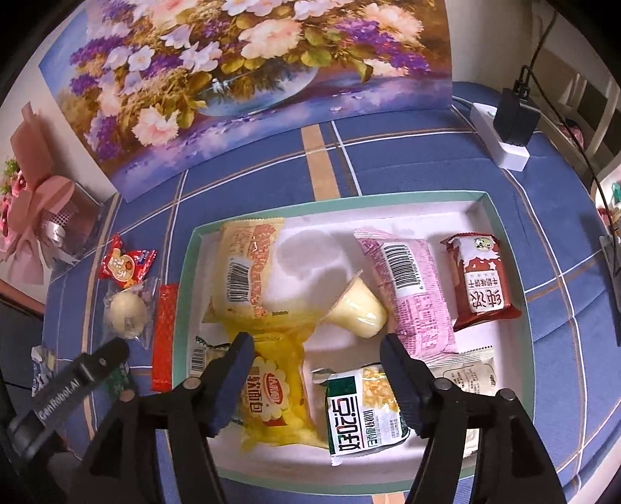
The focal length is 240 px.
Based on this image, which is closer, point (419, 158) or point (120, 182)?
point (419, 158)

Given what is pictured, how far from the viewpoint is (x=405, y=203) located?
7.59 inches

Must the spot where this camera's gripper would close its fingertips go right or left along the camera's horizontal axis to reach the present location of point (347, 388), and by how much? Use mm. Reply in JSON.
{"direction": "right", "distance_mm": 20}

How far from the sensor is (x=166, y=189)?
0.317 metres

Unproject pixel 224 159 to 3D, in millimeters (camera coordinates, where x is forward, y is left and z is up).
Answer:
(303, 131, 165)

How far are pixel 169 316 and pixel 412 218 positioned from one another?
261 mm

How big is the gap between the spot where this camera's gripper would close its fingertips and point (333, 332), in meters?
0.057

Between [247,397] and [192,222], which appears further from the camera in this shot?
[192,222]

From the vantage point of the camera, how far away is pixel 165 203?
30.1 centimetres

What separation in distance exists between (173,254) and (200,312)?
0.323 feet

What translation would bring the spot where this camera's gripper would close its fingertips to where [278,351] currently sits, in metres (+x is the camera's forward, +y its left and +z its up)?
(0.012, 0.023, -0.012)

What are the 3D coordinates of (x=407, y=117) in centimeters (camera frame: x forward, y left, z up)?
(26.4, -13.1, 21.8)

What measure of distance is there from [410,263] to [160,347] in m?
0.246

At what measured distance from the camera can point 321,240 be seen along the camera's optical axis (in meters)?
0.215

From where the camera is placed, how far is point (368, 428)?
0.129 metres

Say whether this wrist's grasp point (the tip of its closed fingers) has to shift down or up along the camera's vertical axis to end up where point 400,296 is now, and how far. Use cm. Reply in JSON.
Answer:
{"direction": "up", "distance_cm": 2.1}

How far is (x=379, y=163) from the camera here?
0.239 meters

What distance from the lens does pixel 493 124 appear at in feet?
0.637

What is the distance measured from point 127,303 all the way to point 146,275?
5.9 cm

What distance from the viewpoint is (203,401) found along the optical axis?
2.58 inches

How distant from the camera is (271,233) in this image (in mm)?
201

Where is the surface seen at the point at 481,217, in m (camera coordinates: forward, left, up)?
(0.182, -0.159, 0.053)

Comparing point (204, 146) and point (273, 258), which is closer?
point (273, 258)

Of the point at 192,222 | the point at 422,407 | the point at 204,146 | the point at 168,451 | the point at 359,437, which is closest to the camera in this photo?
the point at 422,407

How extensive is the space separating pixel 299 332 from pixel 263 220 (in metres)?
0.108

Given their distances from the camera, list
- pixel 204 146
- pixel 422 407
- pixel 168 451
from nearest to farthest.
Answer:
1. pixel 422 407
2. pixel 168 451
3. pixel 204 146

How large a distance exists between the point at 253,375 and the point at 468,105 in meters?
0.459
